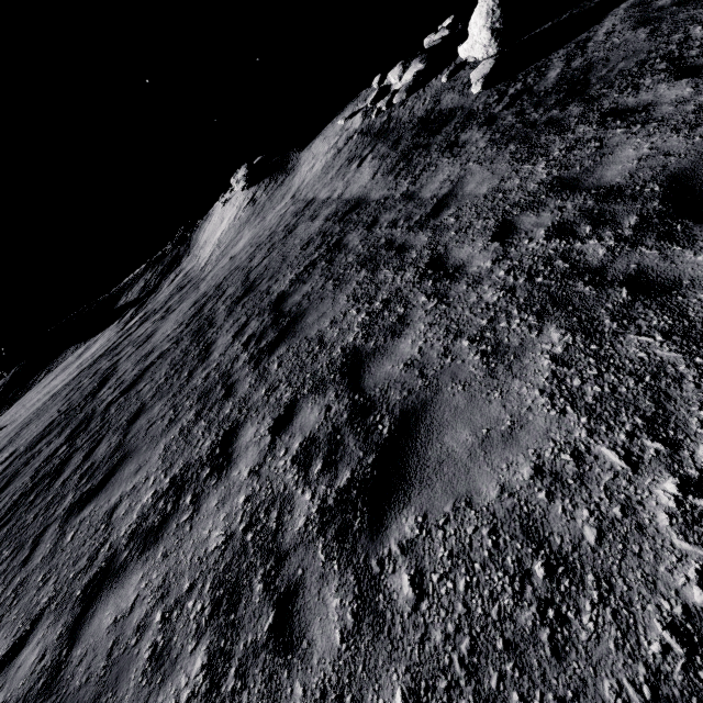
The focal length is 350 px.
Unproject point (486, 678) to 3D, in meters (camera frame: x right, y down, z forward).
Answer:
(0.72, 1.74, 1.87)

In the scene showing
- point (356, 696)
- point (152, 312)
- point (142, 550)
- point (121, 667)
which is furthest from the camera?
point (152, 312)

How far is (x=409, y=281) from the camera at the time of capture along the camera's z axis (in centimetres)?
558

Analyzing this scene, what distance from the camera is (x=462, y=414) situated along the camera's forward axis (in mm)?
3178

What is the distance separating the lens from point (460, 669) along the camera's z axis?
1950 millimetres

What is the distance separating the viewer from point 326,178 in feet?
49.8

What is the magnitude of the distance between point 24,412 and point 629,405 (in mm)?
25650

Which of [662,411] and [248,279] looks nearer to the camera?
[662,411]

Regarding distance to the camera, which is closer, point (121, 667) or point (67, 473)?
point (121, 667)

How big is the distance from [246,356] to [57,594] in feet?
13.9

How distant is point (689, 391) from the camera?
234cm

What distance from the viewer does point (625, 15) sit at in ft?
28.0

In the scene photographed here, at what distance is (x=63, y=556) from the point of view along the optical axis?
520 cm

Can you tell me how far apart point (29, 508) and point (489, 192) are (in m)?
11.1

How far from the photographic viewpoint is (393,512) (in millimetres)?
2852

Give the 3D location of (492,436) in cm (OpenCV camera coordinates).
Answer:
(115, 69, 286)

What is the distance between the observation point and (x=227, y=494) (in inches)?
164

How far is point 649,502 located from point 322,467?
2616 mm

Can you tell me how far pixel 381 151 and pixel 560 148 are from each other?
26.5ft

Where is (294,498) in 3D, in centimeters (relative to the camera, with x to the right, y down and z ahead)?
(-57, 148, 355)

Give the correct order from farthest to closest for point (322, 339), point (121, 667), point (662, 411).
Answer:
1. point (322, 339)
2. point (121, 667)
3. point (662, 411)

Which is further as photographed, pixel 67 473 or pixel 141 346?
pixel 141 346

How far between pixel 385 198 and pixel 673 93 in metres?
5.89
